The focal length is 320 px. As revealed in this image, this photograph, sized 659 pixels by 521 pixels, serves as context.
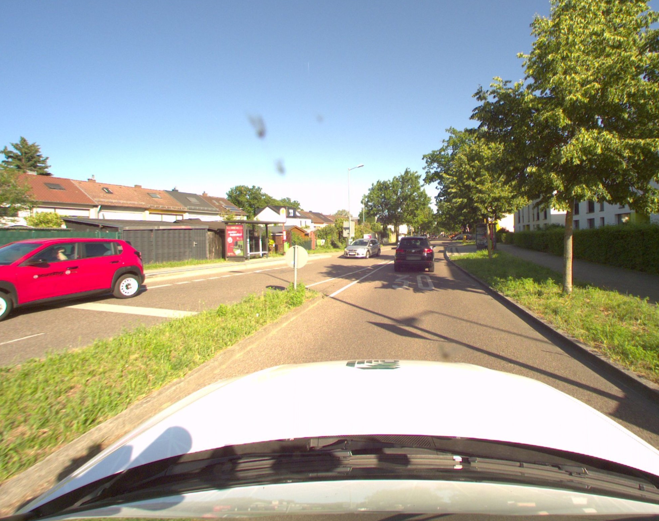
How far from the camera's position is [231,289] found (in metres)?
10.0

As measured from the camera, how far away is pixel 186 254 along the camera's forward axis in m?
18.6

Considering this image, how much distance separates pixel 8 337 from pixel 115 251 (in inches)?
146

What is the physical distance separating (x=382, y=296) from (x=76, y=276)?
6992 millimetres

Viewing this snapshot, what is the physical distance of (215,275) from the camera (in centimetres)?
1365

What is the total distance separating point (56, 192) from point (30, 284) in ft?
112

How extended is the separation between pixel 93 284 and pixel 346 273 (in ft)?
27.3

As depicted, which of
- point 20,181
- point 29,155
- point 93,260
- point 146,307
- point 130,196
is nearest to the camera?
point 146,307

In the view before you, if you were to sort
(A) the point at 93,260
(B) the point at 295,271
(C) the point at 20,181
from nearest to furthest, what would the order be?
(A) the point at 93,260, (B) the point at 295,271, (C) the point at 20,181

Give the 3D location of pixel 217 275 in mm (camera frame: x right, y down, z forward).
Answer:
(-4343, 554, 13744)

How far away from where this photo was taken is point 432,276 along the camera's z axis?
41.2ft

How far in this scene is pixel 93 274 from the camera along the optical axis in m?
8.24

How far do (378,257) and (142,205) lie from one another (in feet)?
96.8

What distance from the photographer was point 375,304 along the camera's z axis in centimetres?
761

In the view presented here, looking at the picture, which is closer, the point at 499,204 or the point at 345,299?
the point at 345,299

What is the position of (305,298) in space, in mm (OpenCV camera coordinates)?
(-455, 775, 7053)

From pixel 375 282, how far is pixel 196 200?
140 ft

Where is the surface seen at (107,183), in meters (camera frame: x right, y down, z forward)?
(-25.37, -8.98, 40.80)

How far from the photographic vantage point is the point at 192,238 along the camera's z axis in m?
18.9

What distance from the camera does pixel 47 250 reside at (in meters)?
7.60

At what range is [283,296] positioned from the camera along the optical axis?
6.94 m

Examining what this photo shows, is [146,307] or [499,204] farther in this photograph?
[499,204]

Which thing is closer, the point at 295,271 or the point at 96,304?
the point at 96,304
